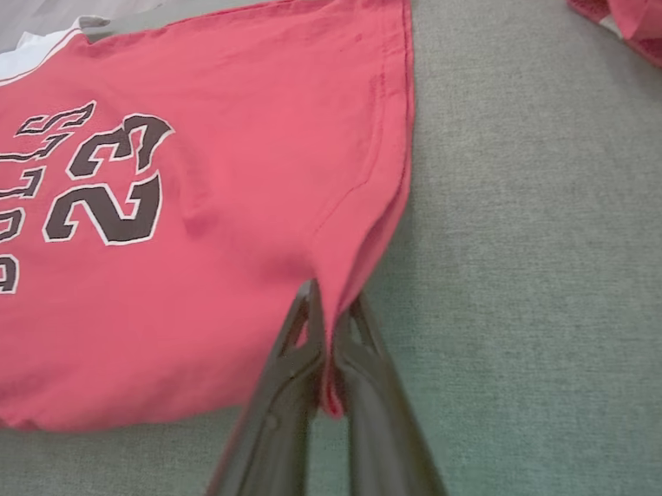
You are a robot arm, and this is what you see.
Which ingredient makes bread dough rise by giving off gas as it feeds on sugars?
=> Yeast
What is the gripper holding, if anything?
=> The edge of a red shirt
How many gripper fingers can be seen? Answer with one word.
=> Two
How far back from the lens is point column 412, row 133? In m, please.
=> 0.228 metres from the camera.
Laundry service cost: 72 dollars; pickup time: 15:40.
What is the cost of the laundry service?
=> The laundry service costs 72 dollars.
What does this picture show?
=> A gripper is pinching the edge of a red shirt with dark numbers and letters on it, laid on a grey-green surface.
